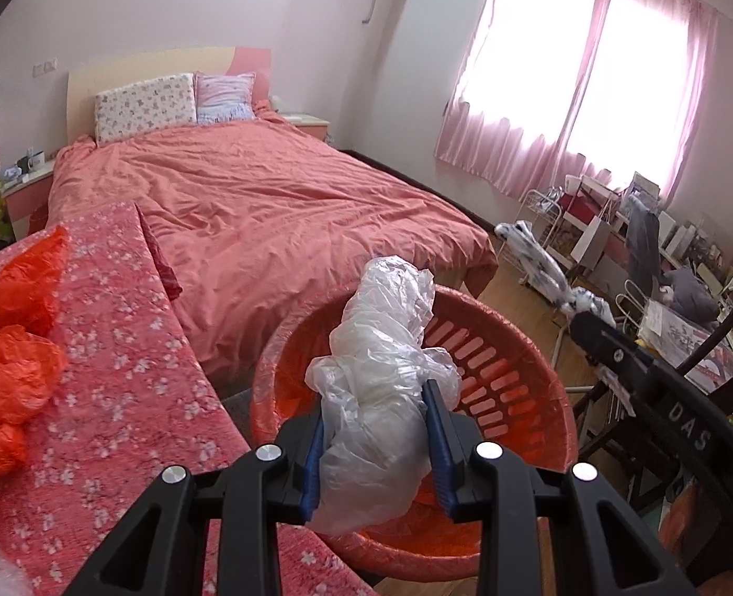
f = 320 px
Q: Let me know the depth of the spot at pixel x=361, y=114. Answer in metres. Reply in plain English.
A: Estimated at 2.81 m.
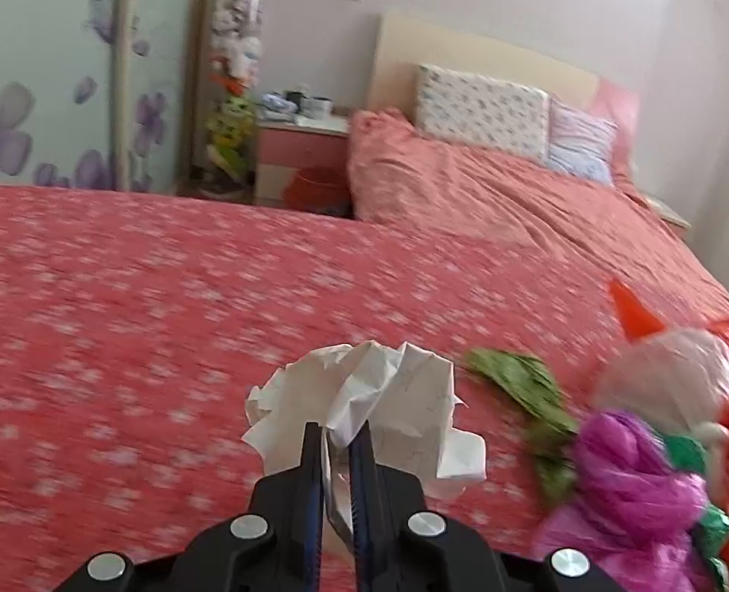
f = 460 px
Q: Let me know the depth of the spot at pixel x=661, y=172. Answer in metres. Reply in plain English.
A: Estimated at 2.43 m.
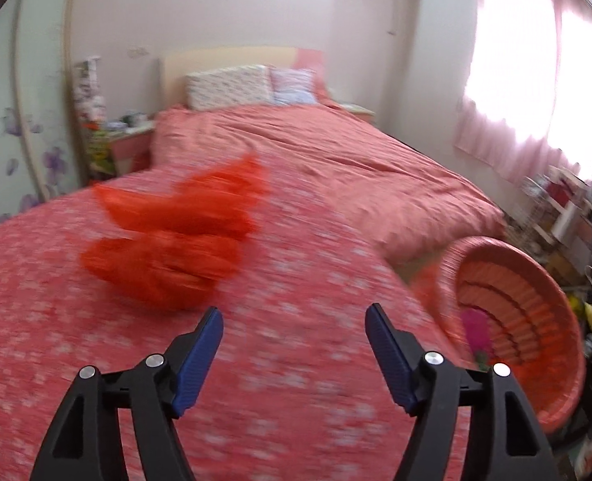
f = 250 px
Q: Let me know the depth of the spot at pixel x=232, y=87. Answer in metres. Reply in plain English.
A: Estimated at 1.70 m.
